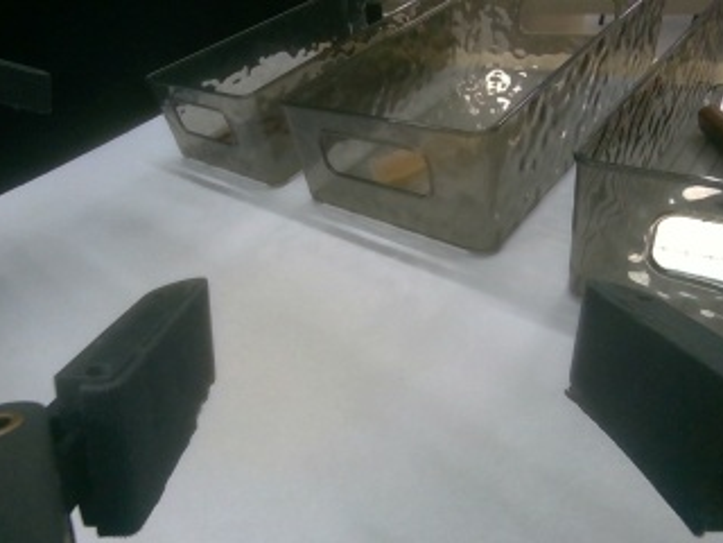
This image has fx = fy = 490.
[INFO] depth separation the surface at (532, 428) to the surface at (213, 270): 12.2 centimetres
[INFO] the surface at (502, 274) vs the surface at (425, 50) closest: The surface at (502, 274)
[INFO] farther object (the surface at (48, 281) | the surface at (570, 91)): The surface at (48, 281)
